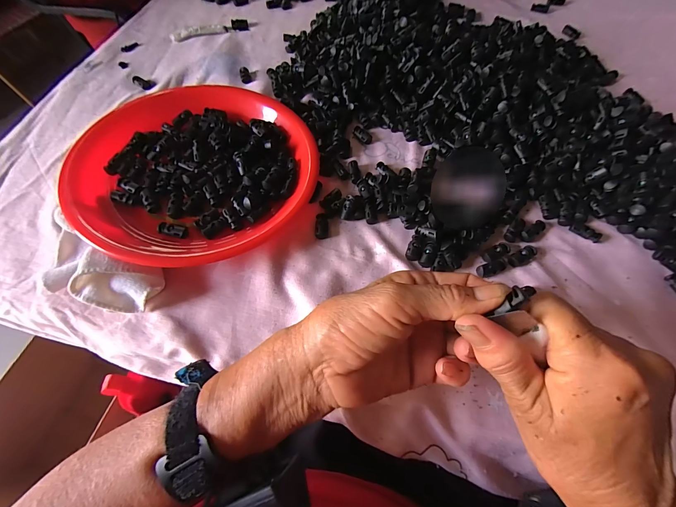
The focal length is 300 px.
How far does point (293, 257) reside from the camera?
313mm

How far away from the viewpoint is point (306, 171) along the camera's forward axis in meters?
0.347

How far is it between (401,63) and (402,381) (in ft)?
1.268

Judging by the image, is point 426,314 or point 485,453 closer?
point 426,314

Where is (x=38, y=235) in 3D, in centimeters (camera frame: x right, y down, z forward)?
(-32.6, -2.0, 32.7)

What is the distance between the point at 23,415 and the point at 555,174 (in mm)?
975

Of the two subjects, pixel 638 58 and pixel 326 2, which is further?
pixel 326 2

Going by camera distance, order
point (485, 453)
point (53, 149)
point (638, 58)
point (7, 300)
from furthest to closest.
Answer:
point (638, 58) → point (53, 149) → point (7, 300) → point (485, 453)

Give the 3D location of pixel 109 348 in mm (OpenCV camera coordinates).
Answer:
(-220, 91, 288)

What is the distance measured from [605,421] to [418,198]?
9.22 inches

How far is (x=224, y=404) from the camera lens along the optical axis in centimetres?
17.7

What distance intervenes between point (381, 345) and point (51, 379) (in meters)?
0.795

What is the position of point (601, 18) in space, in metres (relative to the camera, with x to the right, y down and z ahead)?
(0.424, -0.378, 0.483)

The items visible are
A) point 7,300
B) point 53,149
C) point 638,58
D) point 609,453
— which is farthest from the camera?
point 638,58

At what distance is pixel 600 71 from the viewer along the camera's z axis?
0.422 metres

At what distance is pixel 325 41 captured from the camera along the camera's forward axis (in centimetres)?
45.1

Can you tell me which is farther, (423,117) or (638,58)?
(638,58)

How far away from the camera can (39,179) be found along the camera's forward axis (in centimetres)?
36.2

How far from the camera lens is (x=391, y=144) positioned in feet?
1.251

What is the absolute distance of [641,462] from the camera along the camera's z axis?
0.141 m

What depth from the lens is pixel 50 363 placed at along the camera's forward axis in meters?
0.615

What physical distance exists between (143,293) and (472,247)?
0.315m

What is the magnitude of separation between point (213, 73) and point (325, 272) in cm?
36.0
